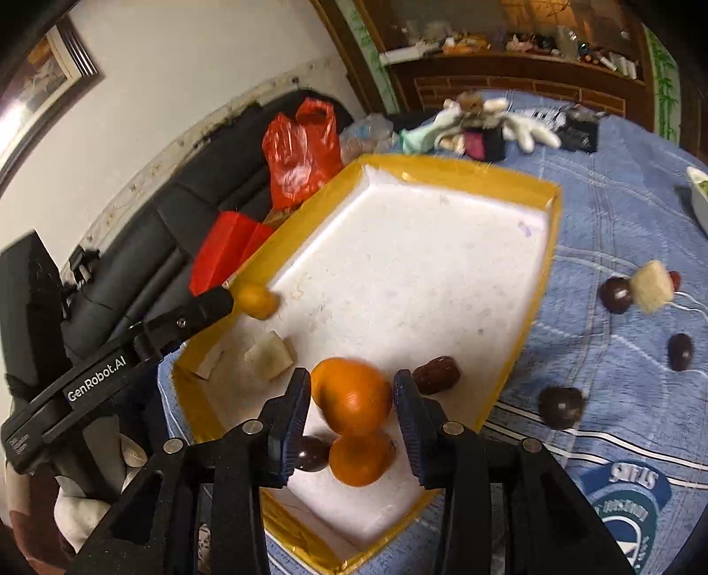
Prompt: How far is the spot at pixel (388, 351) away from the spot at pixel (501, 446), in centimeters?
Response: 12.2 centimeters

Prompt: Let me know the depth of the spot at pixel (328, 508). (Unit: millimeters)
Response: 135 millimeters

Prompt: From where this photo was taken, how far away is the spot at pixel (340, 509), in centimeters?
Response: 13.3 centimeters

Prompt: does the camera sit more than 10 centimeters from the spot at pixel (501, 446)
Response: no

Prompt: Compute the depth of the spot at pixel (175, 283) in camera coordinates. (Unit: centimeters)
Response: 85.7 centimeters

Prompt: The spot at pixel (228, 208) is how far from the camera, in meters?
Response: 0.926 meters

